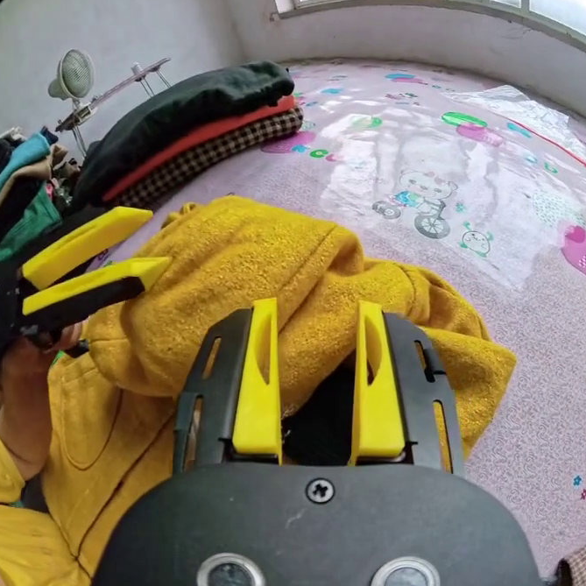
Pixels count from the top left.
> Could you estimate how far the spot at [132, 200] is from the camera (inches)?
approx. 20.3 in
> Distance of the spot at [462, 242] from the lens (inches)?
approx. 11.5 in
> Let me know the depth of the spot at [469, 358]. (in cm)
approx. 16.8 cm
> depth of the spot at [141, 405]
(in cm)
approx. 25.8 cm
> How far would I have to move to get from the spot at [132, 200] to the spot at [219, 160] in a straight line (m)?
approx. 0.239 m
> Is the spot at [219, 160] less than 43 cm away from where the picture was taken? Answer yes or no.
no
